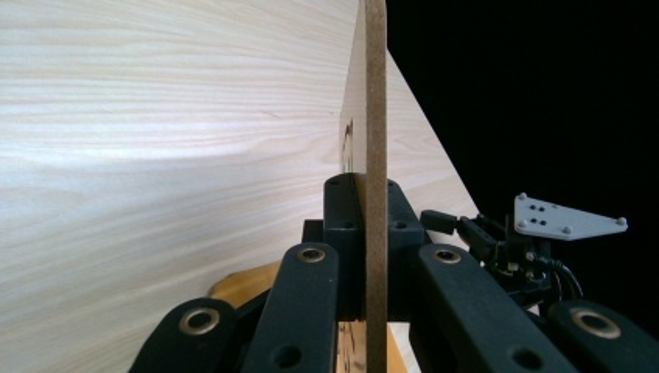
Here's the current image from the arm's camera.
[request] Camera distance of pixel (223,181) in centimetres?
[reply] About 24.9 cm.
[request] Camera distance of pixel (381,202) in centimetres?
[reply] About 7.3 cm.
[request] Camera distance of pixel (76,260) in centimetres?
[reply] About 17.0 cm.
